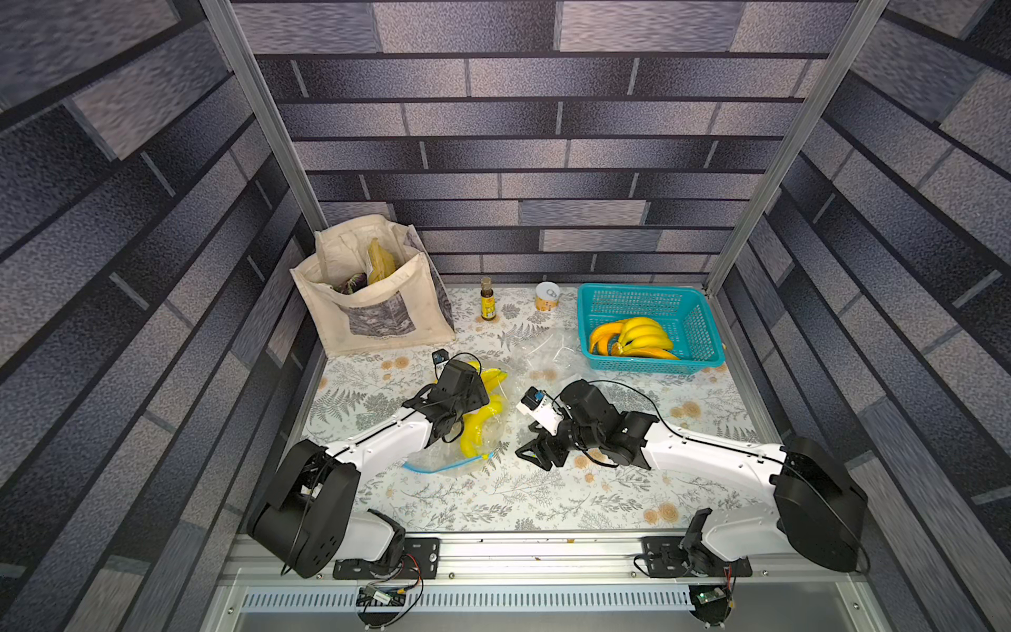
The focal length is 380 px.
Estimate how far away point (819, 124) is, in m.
0.84
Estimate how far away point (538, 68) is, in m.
0.81
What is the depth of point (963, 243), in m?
0.57
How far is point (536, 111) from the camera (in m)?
0.87
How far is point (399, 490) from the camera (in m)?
0.84
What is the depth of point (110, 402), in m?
0.53
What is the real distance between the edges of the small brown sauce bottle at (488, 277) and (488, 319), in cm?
14.0
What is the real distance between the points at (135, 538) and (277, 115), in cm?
83.6
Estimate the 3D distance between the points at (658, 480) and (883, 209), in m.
0.67
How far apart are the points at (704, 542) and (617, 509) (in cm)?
21.0
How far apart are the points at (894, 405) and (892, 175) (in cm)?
40.4
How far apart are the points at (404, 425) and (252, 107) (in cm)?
76.5
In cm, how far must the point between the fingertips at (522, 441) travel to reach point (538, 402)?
13.6
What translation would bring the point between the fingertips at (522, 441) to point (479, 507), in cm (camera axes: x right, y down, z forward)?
-9.1, 14.8, 1.9
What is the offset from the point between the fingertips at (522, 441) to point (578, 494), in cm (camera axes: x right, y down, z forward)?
12.4, 12.8, 3.6
